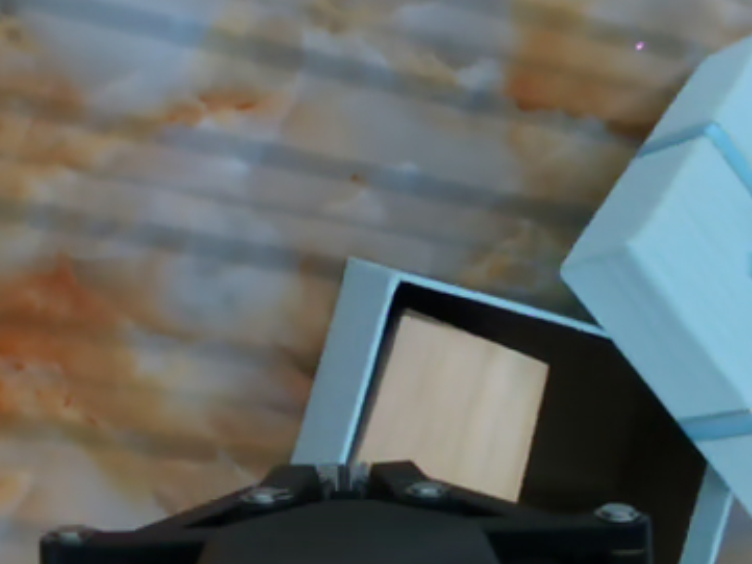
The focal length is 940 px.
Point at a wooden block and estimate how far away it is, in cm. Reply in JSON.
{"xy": [453, 419], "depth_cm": 32.0}
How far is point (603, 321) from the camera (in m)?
0.317
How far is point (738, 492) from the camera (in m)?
0.329
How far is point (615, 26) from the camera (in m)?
0.394
